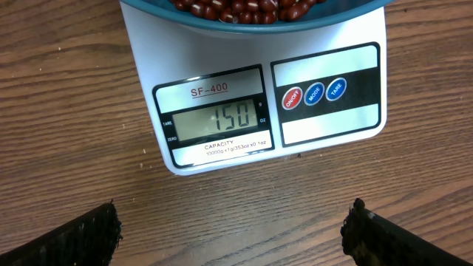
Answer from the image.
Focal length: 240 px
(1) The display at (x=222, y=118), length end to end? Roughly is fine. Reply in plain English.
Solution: That's around 5 cm.
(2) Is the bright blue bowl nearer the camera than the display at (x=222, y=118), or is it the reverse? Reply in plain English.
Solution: The bright blue bowl, I think.
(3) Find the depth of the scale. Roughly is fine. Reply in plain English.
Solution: Estimated at 15 cm.
